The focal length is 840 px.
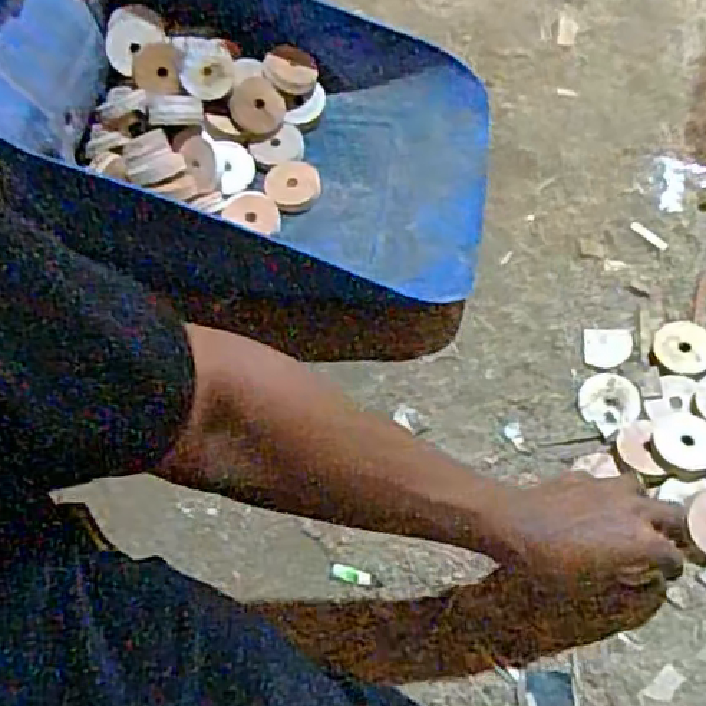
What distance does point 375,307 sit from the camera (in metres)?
0.691

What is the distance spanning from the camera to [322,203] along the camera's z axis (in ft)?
2.603

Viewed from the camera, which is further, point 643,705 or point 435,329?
point 435,329

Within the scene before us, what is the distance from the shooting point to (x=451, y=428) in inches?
27.83

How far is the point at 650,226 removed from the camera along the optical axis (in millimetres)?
784

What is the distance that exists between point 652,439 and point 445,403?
0.171 meters

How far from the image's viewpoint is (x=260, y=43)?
80.7 cm

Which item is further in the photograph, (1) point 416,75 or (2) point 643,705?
(1) point 416,75

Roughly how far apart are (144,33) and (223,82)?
0.268 feet

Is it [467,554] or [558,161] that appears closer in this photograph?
[467,554]

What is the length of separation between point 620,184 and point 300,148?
0.311 meters

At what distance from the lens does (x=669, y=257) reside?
76.6 cm

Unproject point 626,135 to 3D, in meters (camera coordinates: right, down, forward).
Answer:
(0.269, -0.214, 0.819)

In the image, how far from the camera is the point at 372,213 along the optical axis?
788 mm

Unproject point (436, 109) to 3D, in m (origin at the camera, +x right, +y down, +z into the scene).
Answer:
(0.082, -0.237, 0.814)

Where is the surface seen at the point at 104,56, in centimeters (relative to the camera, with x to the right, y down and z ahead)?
(-22.3, -26.5, 75.4)

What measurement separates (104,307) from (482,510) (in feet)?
0.892

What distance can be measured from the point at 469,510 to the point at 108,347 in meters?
0.250

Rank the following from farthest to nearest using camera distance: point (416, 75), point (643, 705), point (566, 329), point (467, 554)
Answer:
point (416, 75)
point (566, 329)
point (467, 554)
point (643, 705)

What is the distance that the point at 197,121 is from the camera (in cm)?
77.5

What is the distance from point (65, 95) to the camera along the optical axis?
2.241ft

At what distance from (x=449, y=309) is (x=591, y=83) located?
0.982 feet

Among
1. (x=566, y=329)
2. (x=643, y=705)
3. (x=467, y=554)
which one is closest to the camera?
(x=643, y=705)
